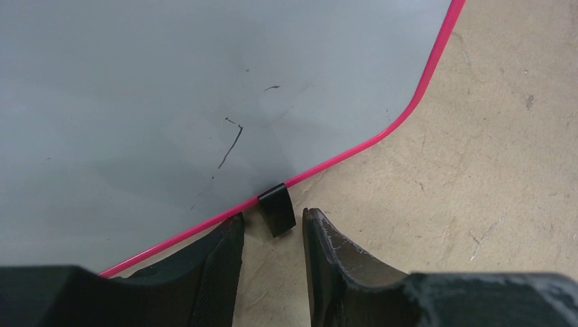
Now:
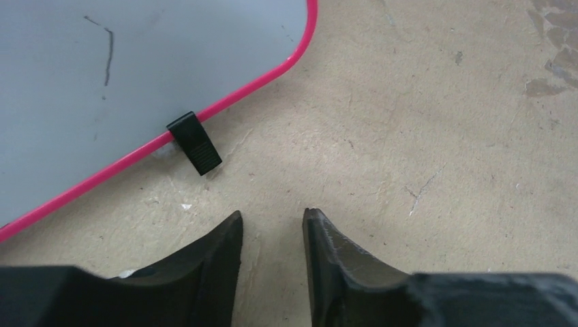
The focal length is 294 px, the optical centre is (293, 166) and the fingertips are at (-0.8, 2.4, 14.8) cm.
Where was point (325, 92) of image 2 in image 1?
[400, 132]
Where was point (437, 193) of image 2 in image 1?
[498, 240]
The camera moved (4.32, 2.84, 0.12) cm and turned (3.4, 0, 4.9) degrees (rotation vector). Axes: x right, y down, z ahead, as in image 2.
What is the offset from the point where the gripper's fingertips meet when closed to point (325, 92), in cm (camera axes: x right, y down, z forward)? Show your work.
Match in image 1: (400, 132)
Lens distortion: small
Corrected for the turn = (400, 132) rotated by (-3.4, 0, -4.9) degrees = (397, 141)
Shift in x = 397 − 325 = 72 px
Pixels from centre = 397 − 293 = 104 px
Depth = (focal length × move right − pixels from centre × move ahead) ÷ shift = (294 × 4.32 − 104 × 0.12) ÷ 72 = (1270.08 − 12.48) ÷ 72 = 1257.6 ÷ 72 = 17.5 cm
Right of the camera = (x − centre x) × depth ÷ focal length = (325 − 293) × 17.5 ÷ 294 = 1.9 cm
Down from the camera = (y − centre y) × depth ÷ focal length = (92 − 166) × 17.5 ÷ 294 = -4.4 cm
Offset = (right, down, depth) − fingertips = (1.9, -4.4, 17.5) − (-0.8, 2.4, 14.8) = (2.7, -6.8, 2.7) cm
Between the fingers? no
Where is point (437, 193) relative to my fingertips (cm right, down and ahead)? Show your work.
Match in image 1: (498, 240)
Lens distortion: small
Corrected for the turn = (498, 240) rotated by (-3.4, 0, -4.9) degrees = (508, 241)
Shift in x = 508 − 437 = 71 px
Pixels from centre = 508 − 293 = 215 px
Depth = (focal length × move right − pixels from centre × move ahead) ÷ shift = (294 × 4.32 − 215 × 0.12) ÷ 71 = (1270.08 − 25.8) ÷ 71 = 1244.28 ÷ 71 = 17.5 cm
Right of the camera ≈ 8.7 cm
Down from the camera ≈ 1.7 cm
Offset = (right, down, depth) − fingertips = (8.7, 1.7, 17.5) − (-0.8, 2.4, 14.8) = (9.5, -0.7, 2.7) cm
Between the fingers? no
